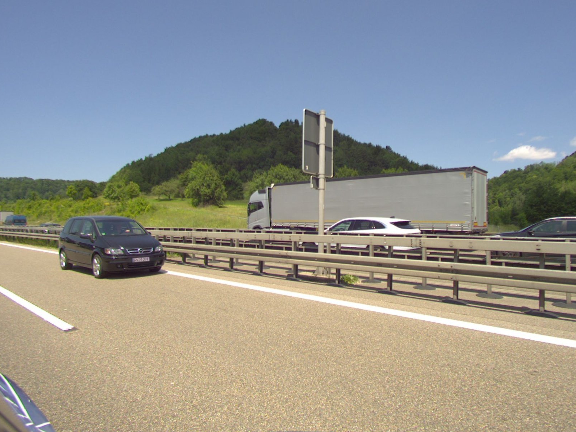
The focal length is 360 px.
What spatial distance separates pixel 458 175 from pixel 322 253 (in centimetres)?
1115

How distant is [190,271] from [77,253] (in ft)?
10.4

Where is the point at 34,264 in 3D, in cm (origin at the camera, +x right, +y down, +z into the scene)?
(-899, 166, 1301)

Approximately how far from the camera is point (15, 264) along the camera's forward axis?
13153 millimetres

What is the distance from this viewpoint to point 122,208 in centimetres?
7681

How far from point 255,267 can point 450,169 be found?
11217mm

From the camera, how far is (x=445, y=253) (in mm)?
8184

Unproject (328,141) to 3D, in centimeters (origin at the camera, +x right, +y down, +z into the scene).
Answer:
(109, -194, 962)

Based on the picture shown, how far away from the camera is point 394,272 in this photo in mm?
6884

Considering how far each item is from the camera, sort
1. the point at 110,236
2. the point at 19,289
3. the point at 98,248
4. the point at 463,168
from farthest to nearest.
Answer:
the point at 463,168
the point at 110,236
the point at 98,248
the point at 19,289

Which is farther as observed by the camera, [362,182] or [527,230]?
[362,182]

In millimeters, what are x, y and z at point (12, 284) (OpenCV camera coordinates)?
(-6683, 1617, 8942)

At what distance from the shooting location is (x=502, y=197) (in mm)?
15811

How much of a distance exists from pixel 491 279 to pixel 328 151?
208 inches

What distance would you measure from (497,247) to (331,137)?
17.3 ft

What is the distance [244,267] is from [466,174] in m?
11.6

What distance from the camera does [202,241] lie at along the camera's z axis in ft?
46.0

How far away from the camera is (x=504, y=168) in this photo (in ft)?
51.7

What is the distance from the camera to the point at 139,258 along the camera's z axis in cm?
1000

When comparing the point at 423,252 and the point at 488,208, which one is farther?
the point at 488,208

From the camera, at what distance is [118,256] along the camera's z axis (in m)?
9.64

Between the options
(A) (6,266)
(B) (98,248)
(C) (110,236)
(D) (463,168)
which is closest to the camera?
(B) (98,248)

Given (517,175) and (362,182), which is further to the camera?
(362,182)
